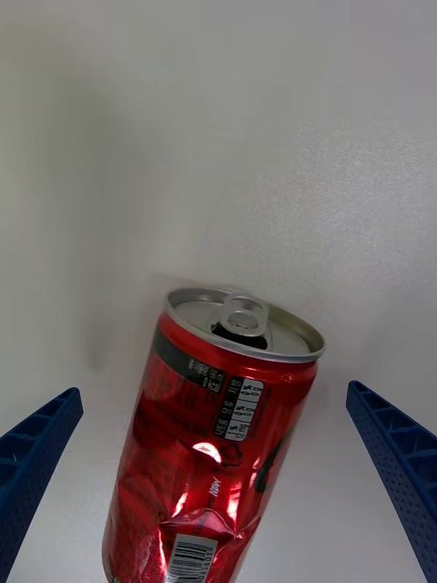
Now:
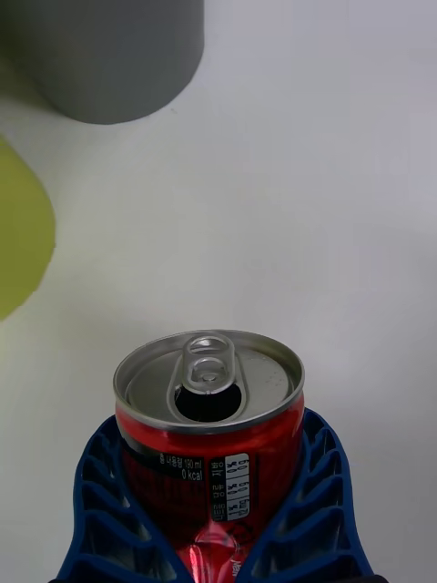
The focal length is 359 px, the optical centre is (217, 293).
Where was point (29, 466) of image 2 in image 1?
out of view
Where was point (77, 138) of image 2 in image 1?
out of view
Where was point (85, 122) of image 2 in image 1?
out of view
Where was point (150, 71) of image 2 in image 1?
out of view
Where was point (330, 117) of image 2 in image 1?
out of view
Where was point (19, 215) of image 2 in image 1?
out of view
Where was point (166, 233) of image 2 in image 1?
out of view
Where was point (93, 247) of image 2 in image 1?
out of view
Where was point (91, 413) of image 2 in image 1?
out of view
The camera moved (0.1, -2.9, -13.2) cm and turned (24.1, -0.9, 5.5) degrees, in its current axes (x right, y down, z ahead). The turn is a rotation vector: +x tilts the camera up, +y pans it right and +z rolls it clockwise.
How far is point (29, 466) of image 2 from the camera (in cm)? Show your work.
Same point in image 1: out of view, so can't triangulate
Depth ≈ 25.9 cm
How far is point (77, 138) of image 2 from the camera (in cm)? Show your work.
Same point in image 1: out of view, so can't triangulate
Depth ≈ 30.6 cm
